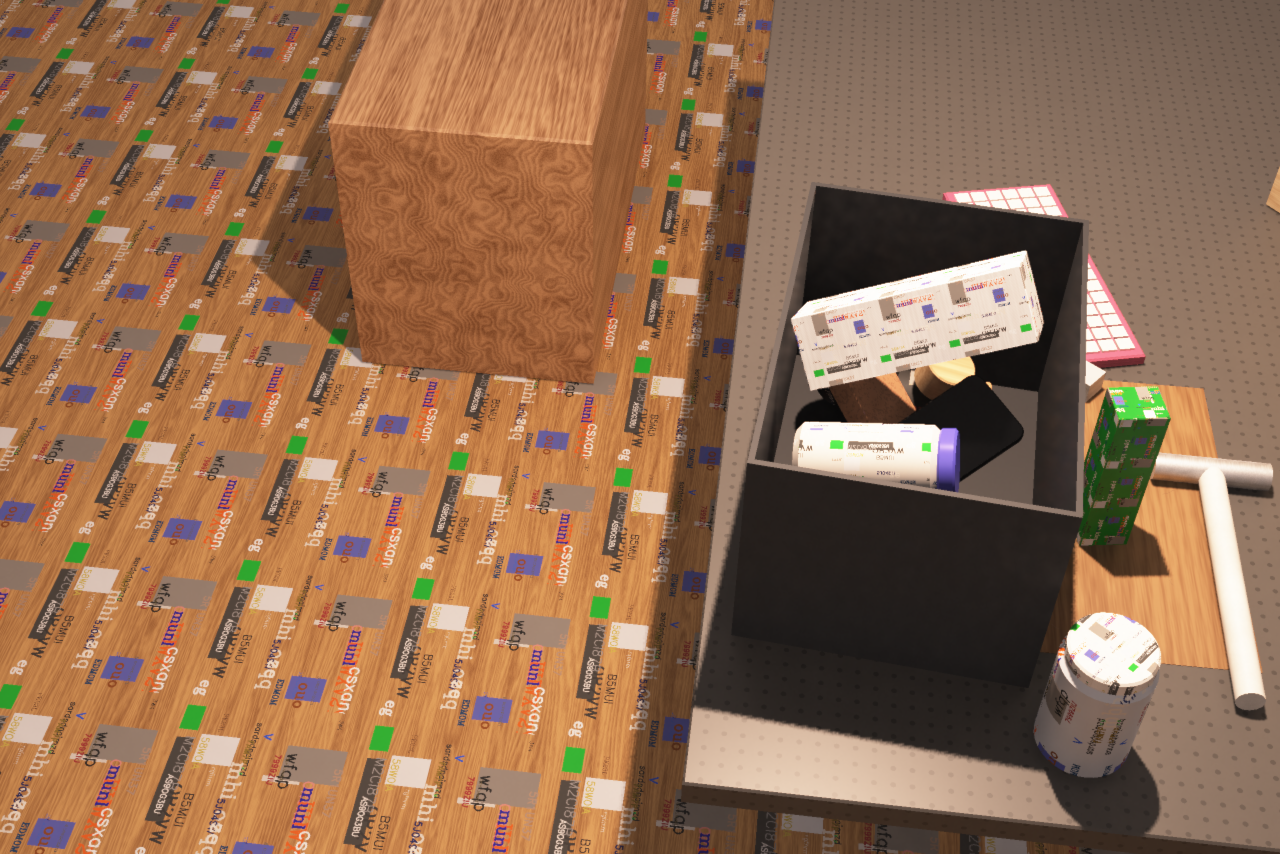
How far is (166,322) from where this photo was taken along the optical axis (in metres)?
2.830

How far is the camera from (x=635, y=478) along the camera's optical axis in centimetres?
258.1

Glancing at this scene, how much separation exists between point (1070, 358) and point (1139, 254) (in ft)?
1.479

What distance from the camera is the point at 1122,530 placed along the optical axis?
1481 mm

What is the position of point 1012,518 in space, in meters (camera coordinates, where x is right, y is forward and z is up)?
(0.289, 1.240, -0.071)

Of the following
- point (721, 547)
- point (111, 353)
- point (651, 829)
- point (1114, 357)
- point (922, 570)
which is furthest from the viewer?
point (111, 353)

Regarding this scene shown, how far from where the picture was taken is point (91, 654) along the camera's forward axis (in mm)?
2315

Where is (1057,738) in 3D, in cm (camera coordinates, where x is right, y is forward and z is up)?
(33.8, 129.7, -25.2)

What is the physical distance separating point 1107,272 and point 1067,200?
0.437ft

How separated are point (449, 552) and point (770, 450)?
1.090 metres

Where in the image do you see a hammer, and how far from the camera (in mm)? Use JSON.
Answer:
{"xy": [1226, 557], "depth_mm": 1454}

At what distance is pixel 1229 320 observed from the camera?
172.7cm

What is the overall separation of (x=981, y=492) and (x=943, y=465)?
0.233m

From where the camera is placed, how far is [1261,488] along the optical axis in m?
1.537

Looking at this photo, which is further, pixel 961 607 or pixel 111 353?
pixel 111 353

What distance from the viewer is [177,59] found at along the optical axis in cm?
343.0

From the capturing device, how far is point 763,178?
1.895 m

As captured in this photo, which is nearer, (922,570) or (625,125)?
(922,570)
